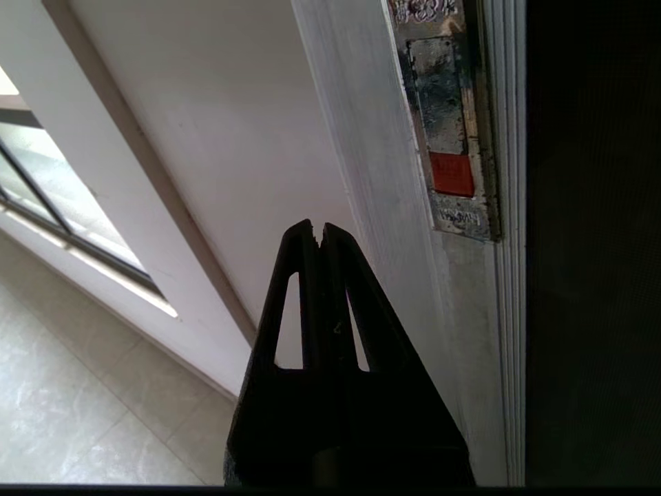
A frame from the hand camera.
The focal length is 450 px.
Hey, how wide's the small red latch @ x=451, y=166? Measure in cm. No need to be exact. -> 1
